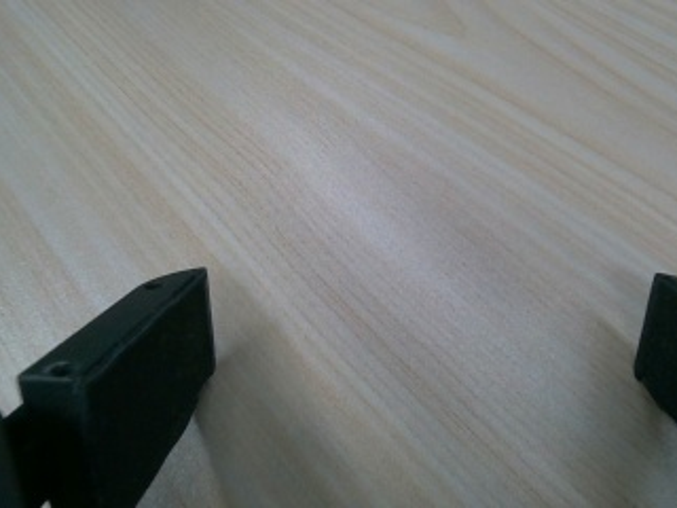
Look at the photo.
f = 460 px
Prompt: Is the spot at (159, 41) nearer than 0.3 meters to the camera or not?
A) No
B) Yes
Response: B) Yes

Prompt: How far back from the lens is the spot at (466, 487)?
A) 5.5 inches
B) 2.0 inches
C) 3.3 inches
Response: C) 3.3 inches

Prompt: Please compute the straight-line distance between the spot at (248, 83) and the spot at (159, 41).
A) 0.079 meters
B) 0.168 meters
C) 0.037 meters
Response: C) 0.037 meters

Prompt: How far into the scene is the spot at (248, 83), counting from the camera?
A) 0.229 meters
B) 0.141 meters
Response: B) 0.141 meters

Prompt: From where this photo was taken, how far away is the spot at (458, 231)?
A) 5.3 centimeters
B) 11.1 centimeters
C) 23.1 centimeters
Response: B) 11.1 centimeters

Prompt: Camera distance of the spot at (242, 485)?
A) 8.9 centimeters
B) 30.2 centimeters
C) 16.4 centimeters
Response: A) 8.9 centimeters

